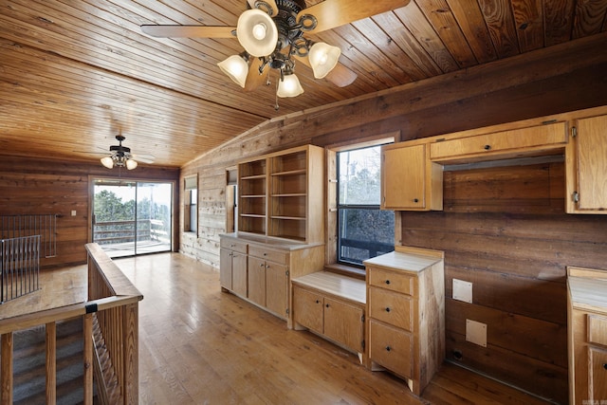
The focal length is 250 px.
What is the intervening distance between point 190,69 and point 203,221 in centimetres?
437

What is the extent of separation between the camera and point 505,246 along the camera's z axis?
6.74 feet

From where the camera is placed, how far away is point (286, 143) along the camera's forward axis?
3.91 metres

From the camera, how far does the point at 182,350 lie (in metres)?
2.53

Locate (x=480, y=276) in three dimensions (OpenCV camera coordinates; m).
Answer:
(1.56, 0.65, 2.17)

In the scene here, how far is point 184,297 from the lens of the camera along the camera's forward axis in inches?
154

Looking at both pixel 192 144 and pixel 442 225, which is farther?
pixel 192 144

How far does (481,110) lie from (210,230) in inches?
220

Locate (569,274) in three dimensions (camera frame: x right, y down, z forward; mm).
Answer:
(1936, 525, 1792)

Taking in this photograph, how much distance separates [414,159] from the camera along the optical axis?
2.27 metres

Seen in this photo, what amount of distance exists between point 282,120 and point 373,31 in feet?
7.67

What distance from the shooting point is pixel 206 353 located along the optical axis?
2488 millimetres

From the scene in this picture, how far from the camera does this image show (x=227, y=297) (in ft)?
13.0

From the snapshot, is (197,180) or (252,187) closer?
(252,187)

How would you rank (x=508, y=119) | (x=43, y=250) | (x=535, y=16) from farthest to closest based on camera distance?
1. (x=43, y=250)
2. (x=508, y=119)
3. (x=535, y=16)

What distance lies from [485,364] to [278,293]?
7.06 ft

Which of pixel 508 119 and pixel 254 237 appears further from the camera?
pixel 254 237

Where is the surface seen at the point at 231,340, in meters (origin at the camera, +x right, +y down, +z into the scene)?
(-0.79, 1.52, 2.71)

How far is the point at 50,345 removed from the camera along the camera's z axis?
1371mm

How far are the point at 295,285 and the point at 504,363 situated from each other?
6.64ft

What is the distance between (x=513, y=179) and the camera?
79.6 inches

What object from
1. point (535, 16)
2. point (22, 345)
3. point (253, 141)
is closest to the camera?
point (535, 16)

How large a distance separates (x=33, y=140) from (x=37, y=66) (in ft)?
10.7
